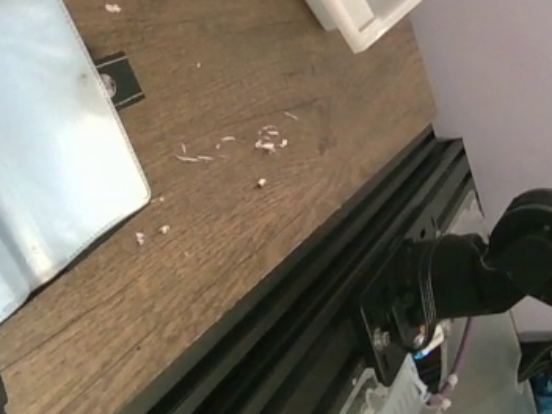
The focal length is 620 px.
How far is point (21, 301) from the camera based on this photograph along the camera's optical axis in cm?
20.7

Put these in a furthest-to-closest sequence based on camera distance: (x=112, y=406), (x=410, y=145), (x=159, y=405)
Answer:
(x=410, y=145), (x=159, y=405), (x=112, y=406)

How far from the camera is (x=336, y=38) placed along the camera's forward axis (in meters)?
0.489

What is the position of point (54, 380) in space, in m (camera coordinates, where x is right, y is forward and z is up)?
(-0.079, 0.223, -0.061)

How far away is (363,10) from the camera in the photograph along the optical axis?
0.432m

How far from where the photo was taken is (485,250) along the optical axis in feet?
1.470

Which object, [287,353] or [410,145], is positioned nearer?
[287,353]

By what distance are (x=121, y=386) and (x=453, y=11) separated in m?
0.609

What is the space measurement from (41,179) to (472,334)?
524 mm

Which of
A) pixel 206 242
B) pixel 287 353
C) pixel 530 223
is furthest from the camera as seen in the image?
pixel 530 223

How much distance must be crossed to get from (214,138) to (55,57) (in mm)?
117

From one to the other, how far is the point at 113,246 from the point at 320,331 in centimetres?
17.0

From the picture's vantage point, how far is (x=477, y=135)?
746mm

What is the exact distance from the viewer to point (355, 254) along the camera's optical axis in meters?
0.446

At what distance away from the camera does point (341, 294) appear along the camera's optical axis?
0.417 m

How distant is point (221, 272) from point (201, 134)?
0.072 meters

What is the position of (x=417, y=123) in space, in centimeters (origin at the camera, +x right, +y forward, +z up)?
(14.5, 62.4, 8.6)

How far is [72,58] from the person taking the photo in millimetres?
225

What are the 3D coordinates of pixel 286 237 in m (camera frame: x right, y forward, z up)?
(0.006, 0.374, -0.018)

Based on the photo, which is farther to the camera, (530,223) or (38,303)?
(530,223)

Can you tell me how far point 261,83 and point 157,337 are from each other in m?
0.176

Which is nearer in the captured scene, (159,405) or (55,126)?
(55,126)

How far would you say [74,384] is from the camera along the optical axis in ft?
0.757
